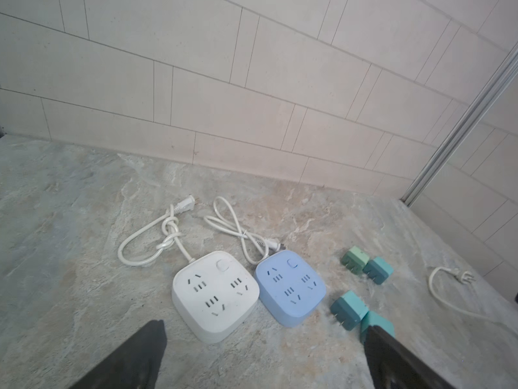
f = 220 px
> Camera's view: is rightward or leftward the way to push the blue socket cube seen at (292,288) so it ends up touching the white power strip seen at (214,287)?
leftward
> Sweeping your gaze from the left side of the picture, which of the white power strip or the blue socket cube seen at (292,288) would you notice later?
the blue socket cube
